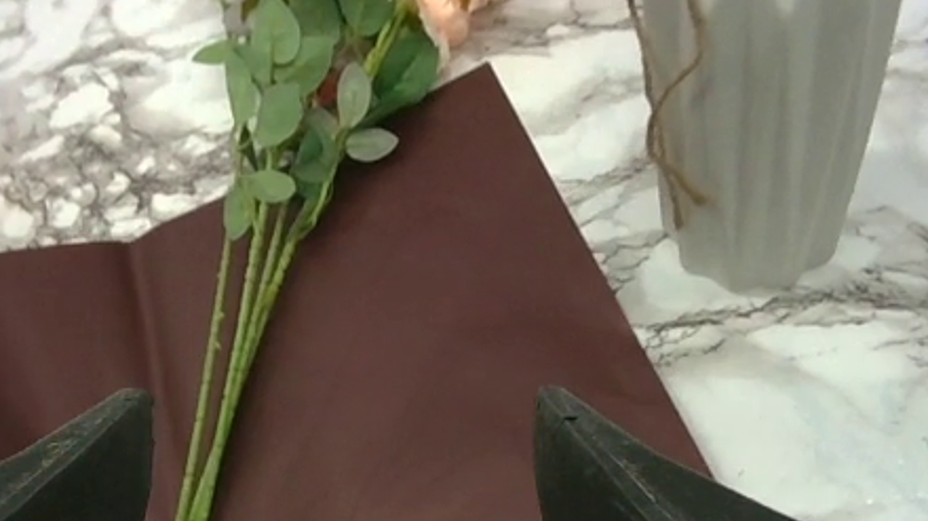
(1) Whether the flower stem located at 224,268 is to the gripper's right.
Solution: No
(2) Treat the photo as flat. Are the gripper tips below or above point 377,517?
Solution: Above
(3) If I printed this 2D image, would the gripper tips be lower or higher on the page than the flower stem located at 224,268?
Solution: Lower
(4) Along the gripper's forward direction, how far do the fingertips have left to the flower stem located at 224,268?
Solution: ~25.7 cm
